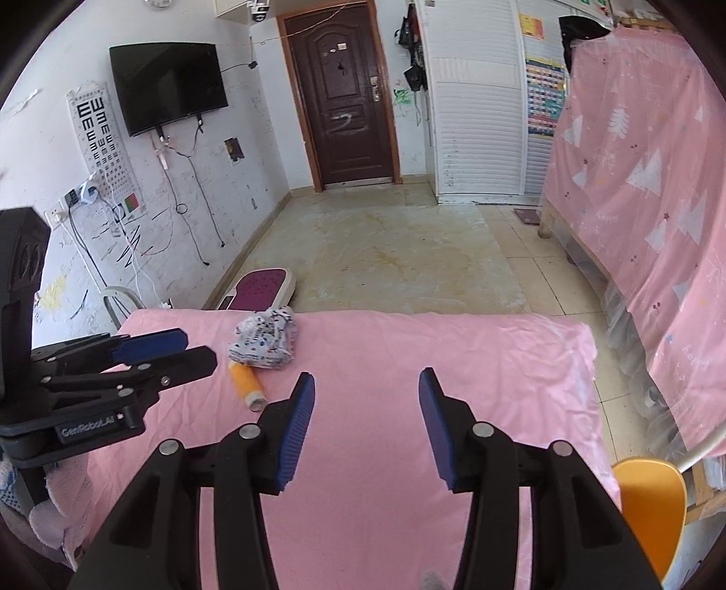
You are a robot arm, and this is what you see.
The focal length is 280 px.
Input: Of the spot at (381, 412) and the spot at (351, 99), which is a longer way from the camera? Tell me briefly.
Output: The spot at (351, 99) is the farther one.
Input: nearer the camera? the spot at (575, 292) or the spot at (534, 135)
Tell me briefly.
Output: The spot at (575, 292) is closer.
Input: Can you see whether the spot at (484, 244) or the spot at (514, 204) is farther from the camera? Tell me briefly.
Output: The spot at (514, 204) is deeper.
